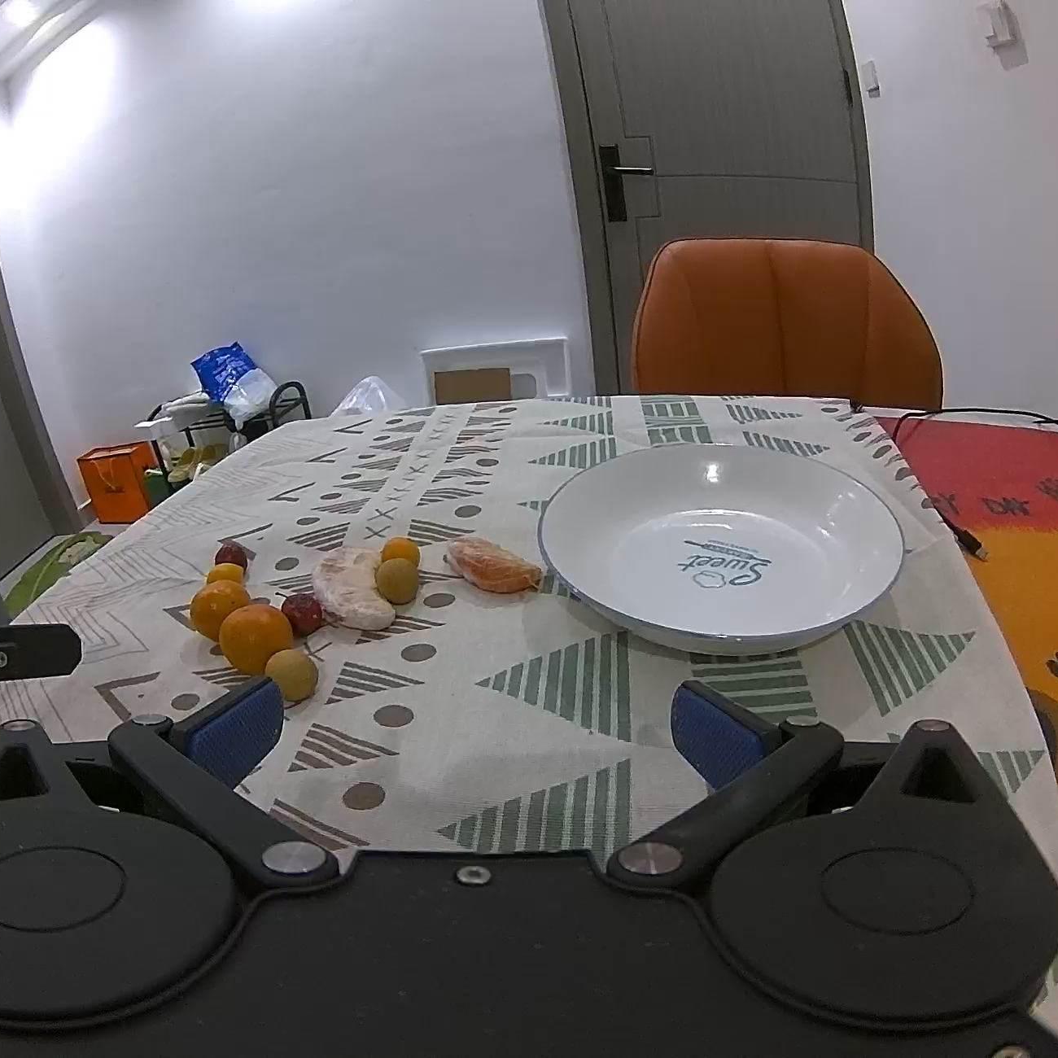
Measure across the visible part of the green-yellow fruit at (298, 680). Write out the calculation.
Real span: about 2.7 cm
Opposite edges: (277, 652), (310, 696)
Span in pixels = sqrt((310 - 277)^2 + (696 - 652)^2) = 55 px
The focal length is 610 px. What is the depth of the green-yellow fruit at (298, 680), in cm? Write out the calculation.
Distance = focal length * real span / span in pixels = 610 * 2.7 / 55 = 29.9 cm
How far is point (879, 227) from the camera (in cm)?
126.7
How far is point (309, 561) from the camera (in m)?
0.417
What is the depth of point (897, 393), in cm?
68.9
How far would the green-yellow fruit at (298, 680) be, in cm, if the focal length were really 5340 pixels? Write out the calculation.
Distance = focal length * real span / span in pixels = 5340 * 2.7 / 55 = 262.1 cm
